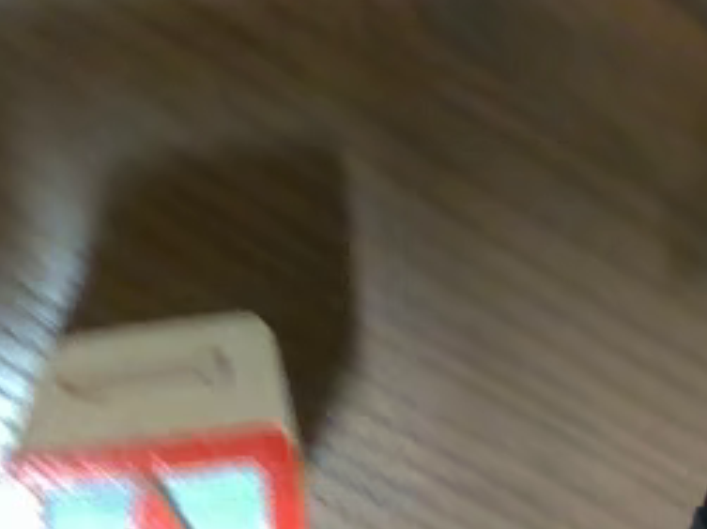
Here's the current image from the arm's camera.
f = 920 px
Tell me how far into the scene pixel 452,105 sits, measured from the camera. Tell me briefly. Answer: 11.6 centimetres, roughly.
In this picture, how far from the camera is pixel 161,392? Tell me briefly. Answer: 10.1 centimetres, roughly.
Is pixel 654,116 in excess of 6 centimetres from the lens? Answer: Yes.
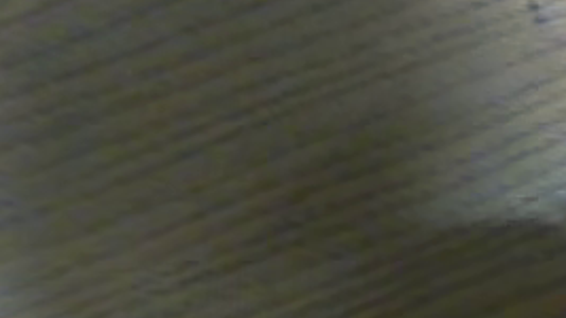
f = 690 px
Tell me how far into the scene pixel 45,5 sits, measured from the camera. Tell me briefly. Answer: 12.4 centimetres, roughly.
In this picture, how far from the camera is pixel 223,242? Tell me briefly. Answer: 12.0 centimetres, roughly.
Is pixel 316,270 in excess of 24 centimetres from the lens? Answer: No.
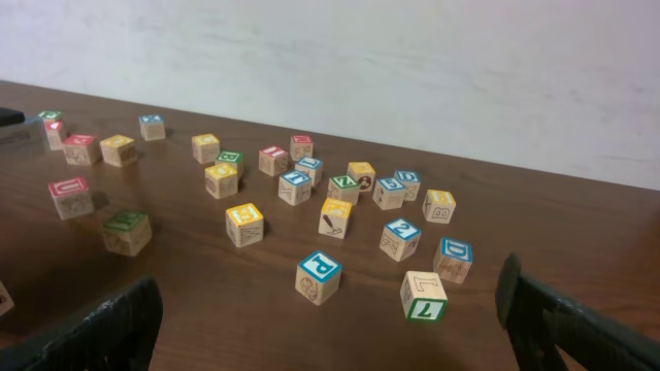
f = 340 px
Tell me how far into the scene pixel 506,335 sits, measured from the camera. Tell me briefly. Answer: 29.8 centimetres, roughly.
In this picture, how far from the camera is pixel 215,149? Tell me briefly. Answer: 48.0 centimetres, roughly.
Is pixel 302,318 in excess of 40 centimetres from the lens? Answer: No.
